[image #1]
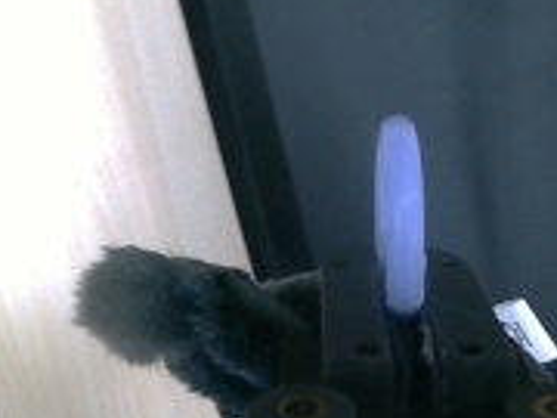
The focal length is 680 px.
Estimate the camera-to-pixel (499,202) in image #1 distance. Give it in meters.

0.256

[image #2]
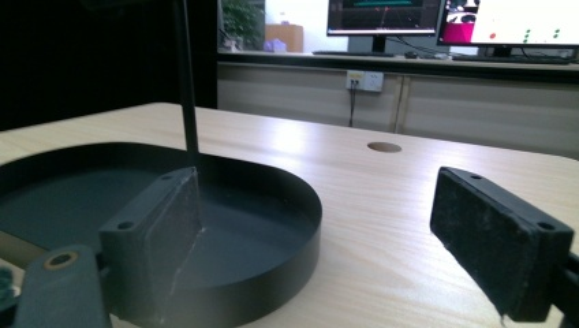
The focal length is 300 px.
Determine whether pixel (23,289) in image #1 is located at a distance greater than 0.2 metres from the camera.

Yes.

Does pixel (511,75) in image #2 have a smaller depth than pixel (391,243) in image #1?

No.

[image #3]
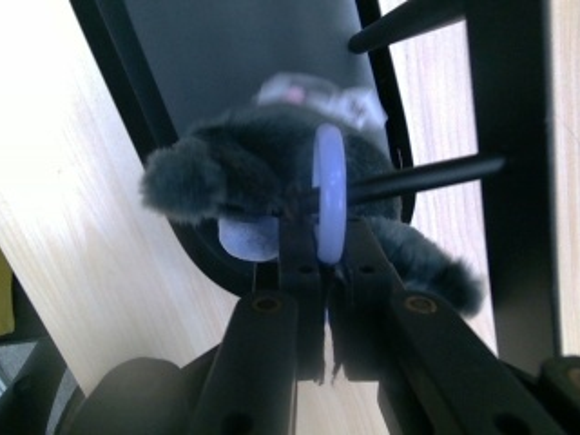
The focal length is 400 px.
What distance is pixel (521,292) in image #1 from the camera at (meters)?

0.262

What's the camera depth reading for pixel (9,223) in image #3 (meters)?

0.278

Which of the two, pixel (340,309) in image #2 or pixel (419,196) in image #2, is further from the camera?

pixel (419,196) in image #2

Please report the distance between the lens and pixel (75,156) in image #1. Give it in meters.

0.282

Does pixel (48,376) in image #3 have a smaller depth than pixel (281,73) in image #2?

Yes.

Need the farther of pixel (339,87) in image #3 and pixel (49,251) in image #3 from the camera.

pixel (49,251) in image #3

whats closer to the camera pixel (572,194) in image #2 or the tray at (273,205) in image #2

tray at (273,205) in image #2

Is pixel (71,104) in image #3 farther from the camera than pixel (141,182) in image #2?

No.

